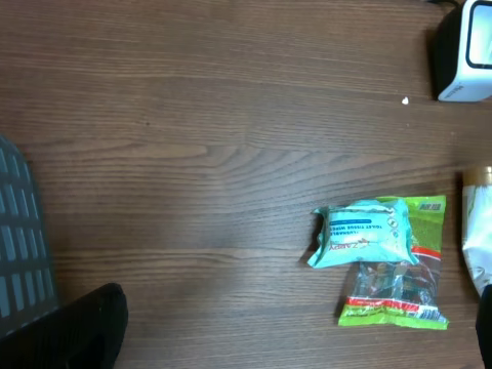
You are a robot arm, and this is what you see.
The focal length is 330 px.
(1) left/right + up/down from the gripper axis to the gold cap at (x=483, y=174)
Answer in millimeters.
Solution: Right 254 mm; down 114 mm
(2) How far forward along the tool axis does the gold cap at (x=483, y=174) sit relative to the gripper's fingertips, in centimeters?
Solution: 34 cm
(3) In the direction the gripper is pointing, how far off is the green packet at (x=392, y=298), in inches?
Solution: 9 in
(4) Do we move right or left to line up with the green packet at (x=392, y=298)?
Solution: Right
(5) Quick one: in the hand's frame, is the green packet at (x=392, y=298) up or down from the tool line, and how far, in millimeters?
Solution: Down 232 mm
